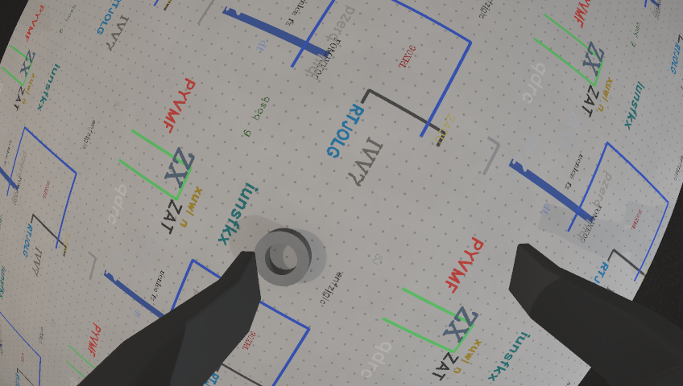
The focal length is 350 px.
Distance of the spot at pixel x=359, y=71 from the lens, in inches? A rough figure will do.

13 in

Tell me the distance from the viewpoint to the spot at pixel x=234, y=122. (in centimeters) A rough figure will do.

34 cm

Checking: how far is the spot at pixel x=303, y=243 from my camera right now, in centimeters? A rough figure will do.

32 cm

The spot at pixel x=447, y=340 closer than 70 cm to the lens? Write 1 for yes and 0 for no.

1

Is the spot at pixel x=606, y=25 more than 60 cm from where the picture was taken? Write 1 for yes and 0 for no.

0

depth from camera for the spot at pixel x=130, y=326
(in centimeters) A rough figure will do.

36 cm

